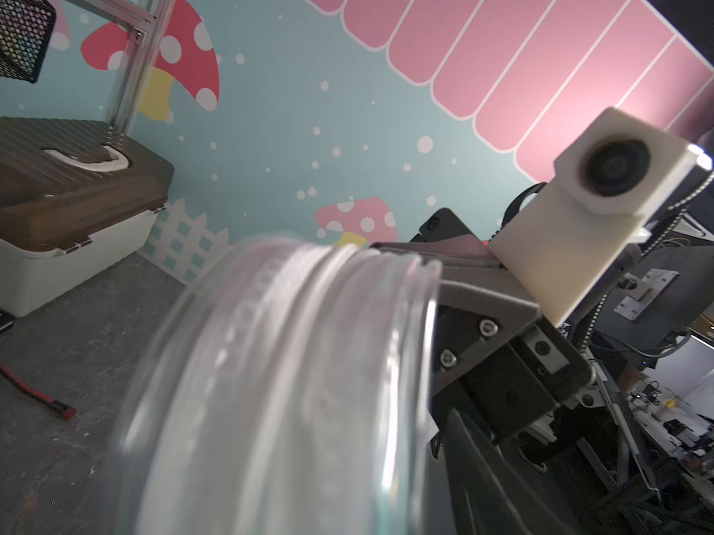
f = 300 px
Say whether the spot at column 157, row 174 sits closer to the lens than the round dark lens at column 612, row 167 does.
nope
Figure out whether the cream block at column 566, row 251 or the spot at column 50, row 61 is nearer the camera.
The cream block at column 566, row 251, by the look of it.
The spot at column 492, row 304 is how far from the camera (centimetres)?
I'd estimate 11.1 cm.
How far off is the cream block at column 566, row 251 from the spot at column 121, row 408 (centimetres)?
Roughly 57.5 cm in a straight line.
